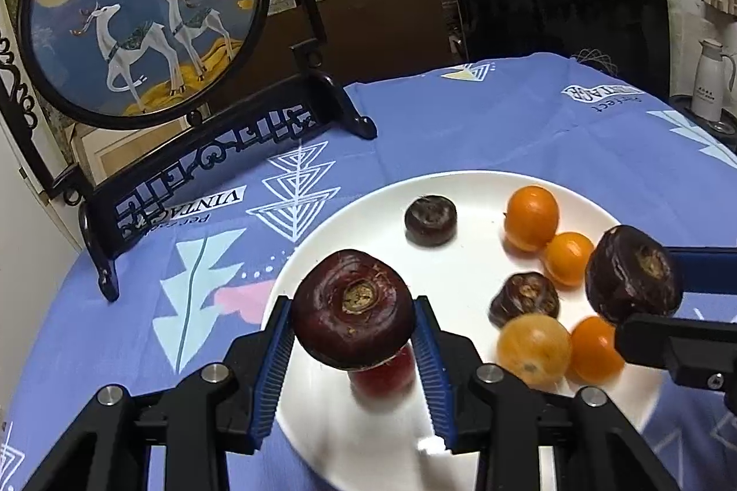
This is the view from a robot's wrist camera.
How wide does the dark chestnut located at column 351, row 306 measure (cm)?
3.9cm.
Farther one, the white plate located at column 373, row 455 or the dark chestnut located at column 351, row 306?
The white plate.
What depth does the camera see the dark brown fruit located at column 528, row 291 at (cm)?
19.3cm.
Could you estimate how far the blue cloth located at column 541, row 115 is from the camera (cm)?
38.8cm.
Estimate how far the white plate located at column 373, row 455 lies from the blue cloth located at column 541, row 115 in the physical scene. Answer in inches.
16.2in.
